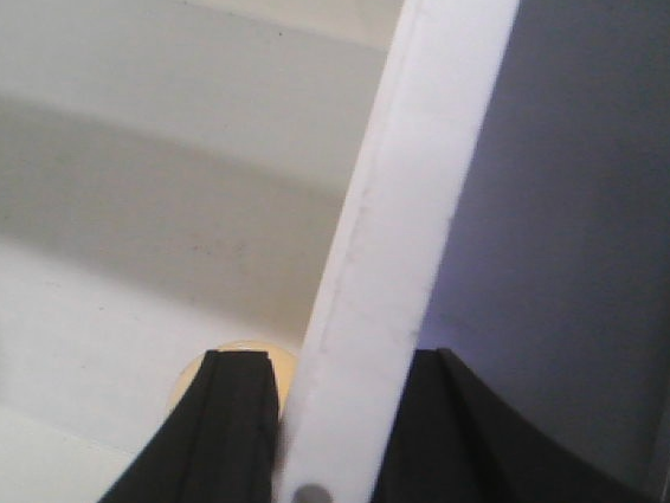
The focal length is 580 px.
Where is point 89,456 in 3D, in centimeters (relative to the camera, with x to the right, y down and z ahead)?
(-13.7, 11.4, 33.0)

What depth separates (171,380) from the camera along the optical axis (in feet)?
1.07

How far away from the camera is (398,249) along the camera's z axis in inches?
3.35

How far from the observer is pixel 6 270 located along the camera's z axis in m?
0.35

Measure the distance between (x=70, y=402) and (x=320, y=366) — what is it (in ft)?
1.01

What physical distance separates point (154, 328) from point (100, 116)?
5.10 inches

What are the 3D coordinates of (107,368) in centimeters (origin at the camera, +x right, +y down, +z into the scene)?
(-13.0, 6.7, 33.6)

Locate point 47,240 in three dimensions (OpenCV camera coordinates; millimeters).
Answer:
(-171, -6, 349)

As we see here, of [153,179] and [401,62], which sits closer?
[401,62]

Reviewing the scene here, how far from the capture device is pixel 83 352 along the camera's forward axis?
0.34m

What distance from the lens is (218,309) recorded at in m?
0.33

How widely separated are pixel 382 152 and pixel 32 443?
32.2 cm

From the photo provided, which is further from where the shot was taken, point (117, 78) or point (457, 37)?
point (117, 78)

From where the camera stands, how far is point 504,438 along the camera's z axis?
3.22 inches

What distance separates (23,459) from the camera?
31.3 cm

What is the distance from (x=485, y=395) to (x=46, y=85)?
347 millimetres

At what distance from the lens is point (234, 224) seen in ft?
1.08

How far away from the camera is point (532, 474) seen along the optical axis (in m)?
0.07

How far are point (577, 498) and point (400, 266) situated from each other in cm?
3.6

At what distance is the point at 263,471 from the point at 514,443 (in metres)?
0.03
